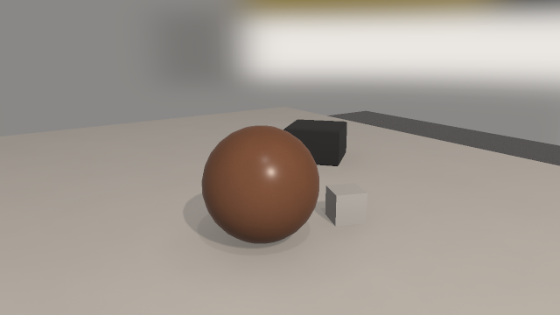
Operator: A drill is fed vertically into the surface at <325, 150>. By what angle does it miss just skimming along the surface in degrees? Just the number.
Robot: 0
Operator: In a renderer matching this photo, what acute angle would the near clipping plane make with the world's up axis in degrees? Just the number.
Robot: 15
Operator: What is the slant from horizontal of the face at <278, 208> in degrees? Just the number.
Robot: 87
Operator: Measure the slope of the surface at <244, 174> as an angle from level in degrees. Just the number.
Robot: 63
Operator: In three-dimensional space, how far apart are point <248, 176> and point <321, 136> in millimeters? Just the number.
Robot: 190
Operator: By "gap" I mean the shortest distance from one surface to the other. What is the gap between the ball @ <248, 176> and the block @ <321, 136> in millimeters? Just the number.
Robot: 126
